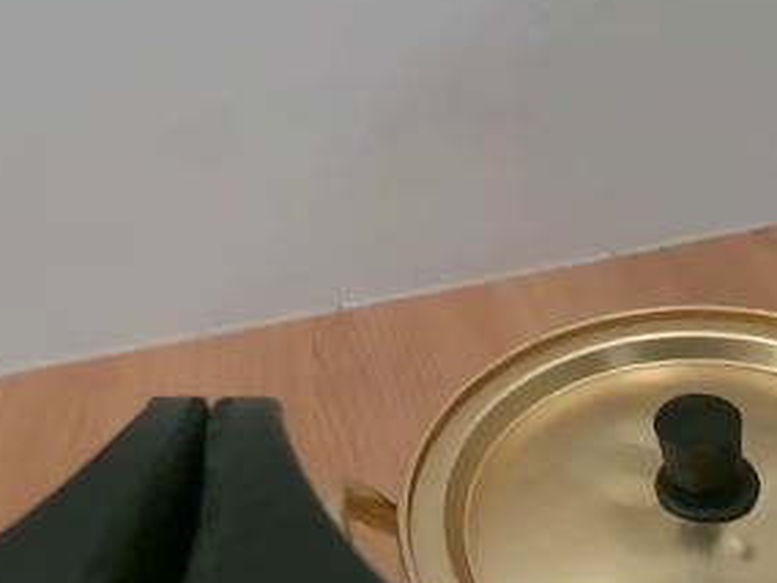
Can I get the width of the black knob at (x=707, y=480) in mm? 20 millimeters or so.
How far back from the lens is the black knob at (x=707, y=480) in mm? It's roughly 279 millimeters from the lens.
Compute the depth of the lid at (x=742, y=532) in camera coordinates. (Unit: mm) Looks like 274 millimeters.
